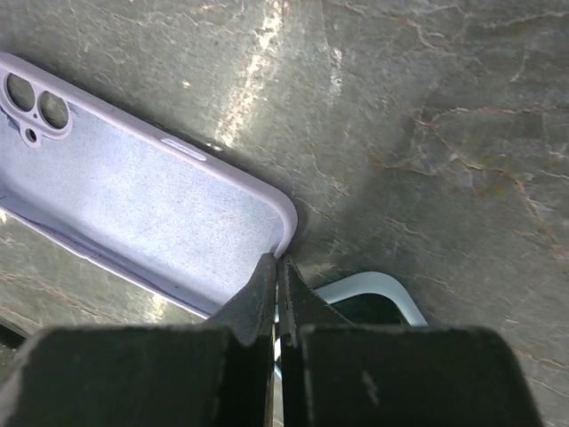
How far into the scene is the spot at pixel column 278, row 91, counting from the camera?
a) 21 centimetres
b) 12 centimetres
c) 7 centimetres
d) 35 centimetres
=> b
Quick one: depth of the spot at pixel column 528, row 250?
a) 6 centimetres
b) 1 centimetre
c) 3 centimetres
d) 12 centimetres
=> d
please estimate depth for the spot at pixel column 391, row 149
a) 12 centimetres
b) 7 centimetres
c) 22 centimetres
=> a
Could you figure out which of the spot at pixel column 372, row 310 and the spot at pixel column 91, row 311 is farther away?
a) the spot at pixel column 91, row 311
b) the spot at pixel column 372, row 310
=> a
